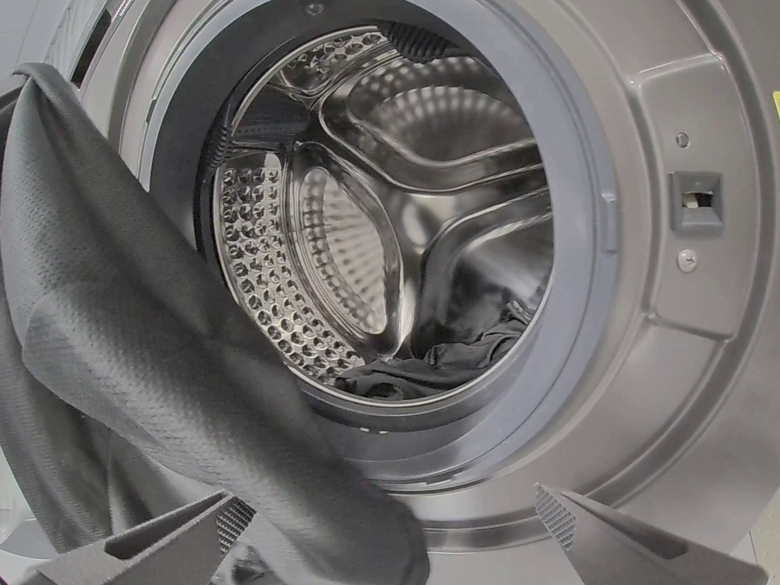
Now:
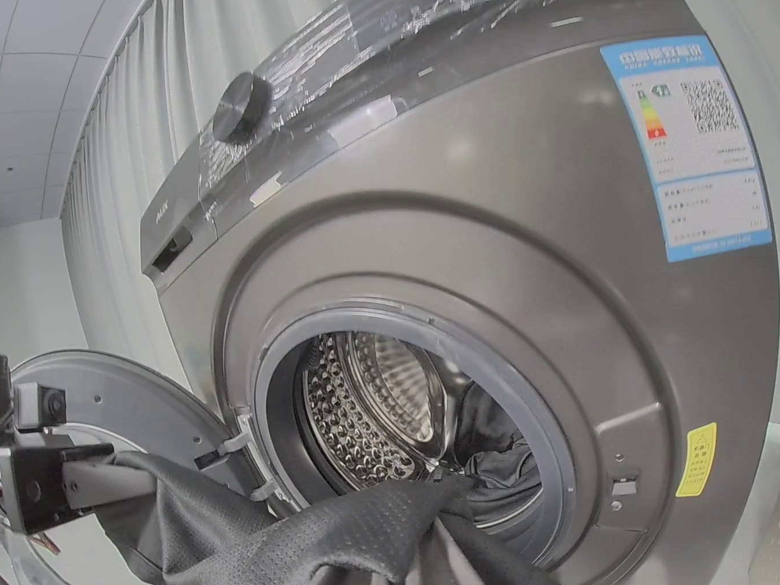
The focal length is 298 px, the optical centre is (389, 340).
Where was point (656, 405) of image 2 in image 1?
[715, 55]
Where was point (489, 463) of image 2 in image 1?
[453, 356]
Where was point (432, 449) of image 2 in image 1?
[385, 343]
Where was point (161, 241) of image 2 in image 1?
[86, 39]
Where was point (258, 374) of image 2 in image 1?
[145, 144]
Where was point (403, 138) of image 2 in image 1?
out of view
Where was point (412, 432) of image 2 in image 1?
[361, 317]
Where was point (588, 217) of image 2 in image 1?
out of view
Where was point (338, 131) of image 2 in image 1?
out of view
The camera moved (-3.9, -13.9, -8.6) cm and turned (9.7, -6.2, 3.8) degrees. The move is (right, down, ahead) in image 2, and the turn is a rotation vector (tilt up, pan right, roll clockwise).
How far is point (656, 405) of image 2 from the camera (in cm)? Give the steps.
Same point in image 1: (715, 55)
Lens distortion: too large to triangulate
Depth by eye: about 13.1 cm
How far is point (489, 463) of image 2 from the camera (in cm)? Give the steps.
Same point in image 1: (453, 356)
Lens distortion: too large to triangulate
Depth by eye: about 50.8 cm
